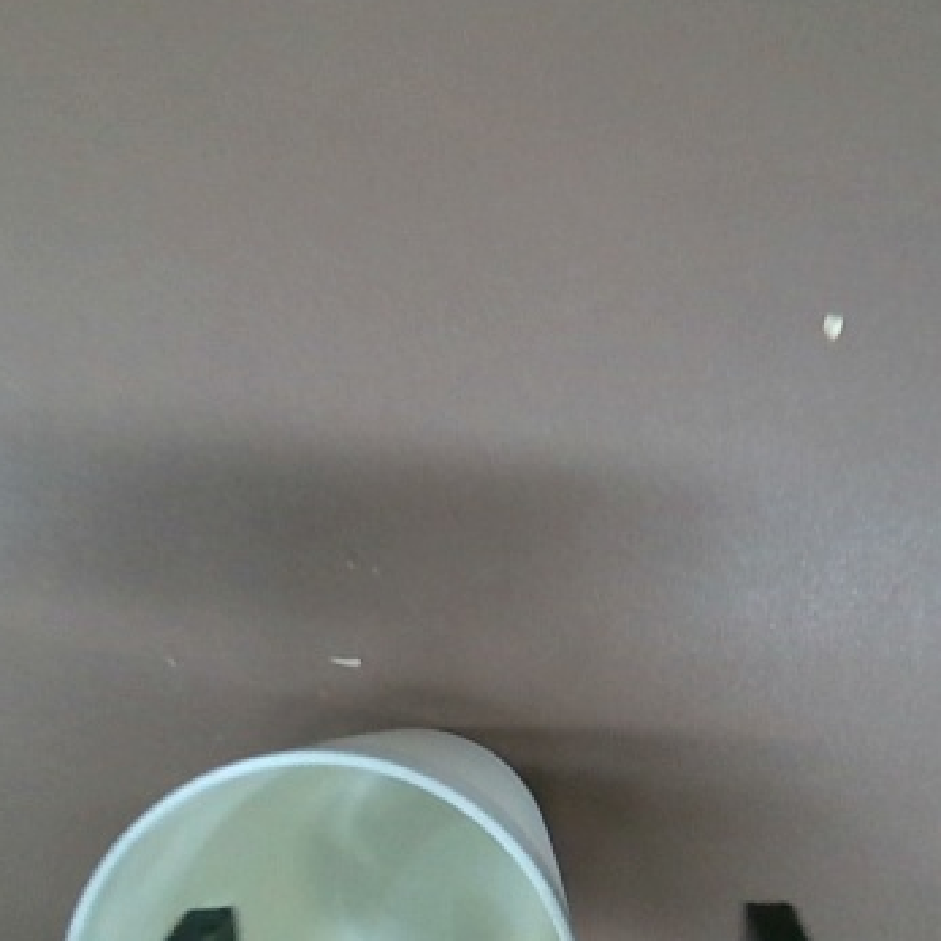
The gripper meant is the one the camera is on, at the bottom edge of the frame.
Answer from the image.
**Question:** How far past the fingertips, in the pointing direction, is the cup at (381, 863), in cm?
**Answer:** Approximately 6.1 cm.

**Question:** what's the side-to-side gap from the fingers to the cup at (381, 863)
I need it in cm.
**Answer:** Estimate: 2.7 cm left.

